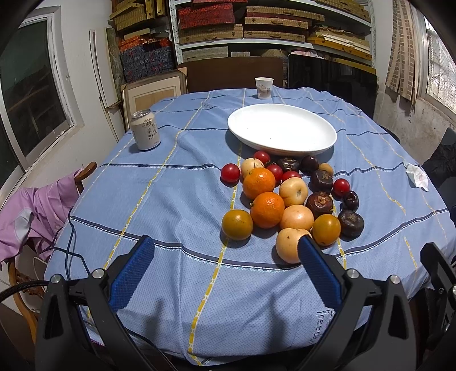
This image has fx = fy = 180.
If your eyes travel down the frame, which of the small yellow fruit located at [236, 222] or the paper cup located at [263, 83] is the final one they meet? the small yellow fruit
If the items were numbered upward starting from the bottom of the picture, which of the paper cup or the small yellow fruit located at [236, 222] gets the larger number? the paper cup
